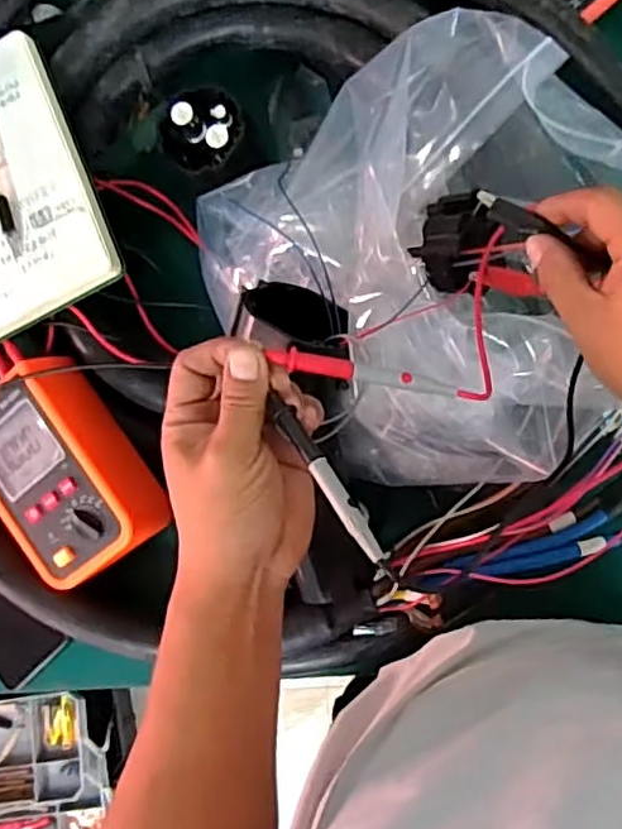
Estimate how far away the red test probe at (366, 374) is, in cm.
36.9
